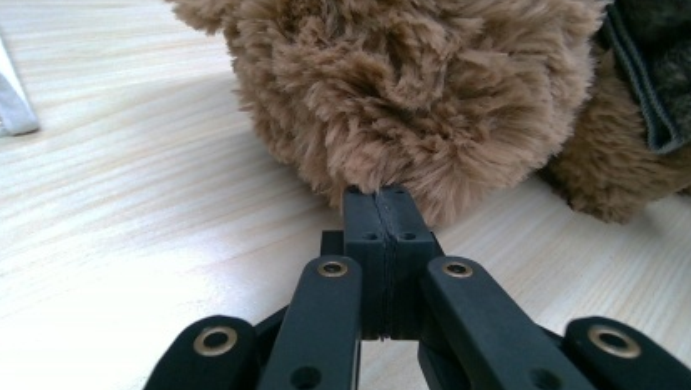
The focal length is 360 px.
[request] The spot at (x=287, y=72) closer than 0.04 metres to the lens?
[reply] No.
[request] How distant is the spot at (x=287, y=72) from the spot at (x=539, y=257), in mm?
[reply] ~137 millimetres.
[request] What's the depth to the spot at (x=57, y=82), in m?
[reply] ~0.185 metres.
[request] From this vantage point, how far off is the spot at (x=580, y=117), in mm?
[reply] ~176 millimetres.
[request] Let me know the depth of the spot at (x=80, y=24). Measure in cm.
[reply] ~23.1 centimetres.
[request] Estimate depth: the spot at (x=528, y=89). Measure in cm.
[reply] ~9.2 centimetres.
